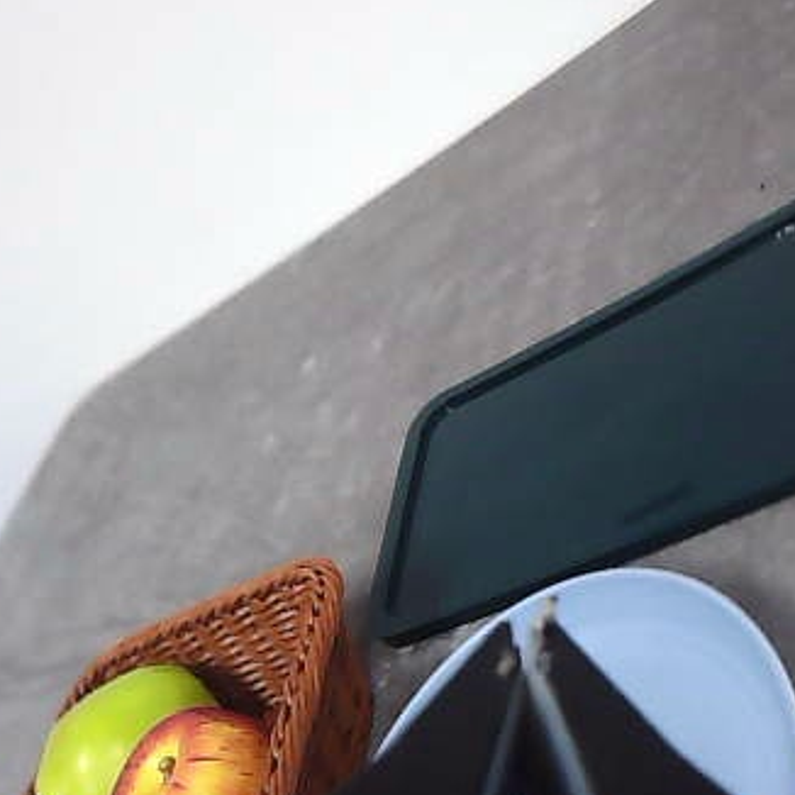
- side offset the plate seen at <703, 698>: 59 millimeters to the right
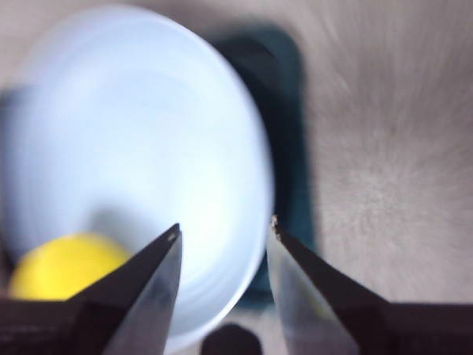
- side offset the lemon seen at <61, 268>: 91 millimeters to the left
